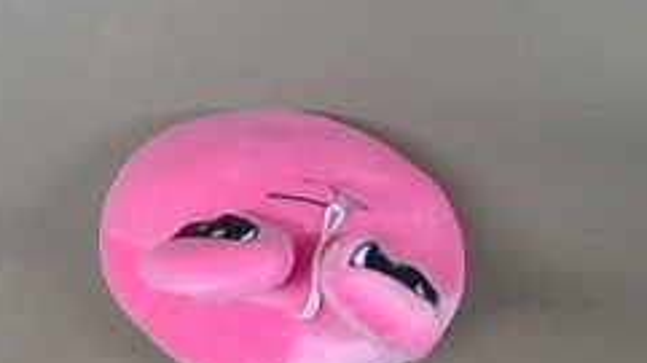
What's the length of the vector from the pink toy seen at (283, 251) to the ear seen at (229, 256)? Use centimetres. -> 2.4 centimetres
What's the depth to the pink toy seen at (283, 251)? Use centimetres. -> 42.5 centimetres
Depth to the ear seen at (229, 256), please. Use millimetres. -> 415 millimetres
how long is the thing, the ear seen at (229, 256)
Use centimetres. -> 6.2 centimetres
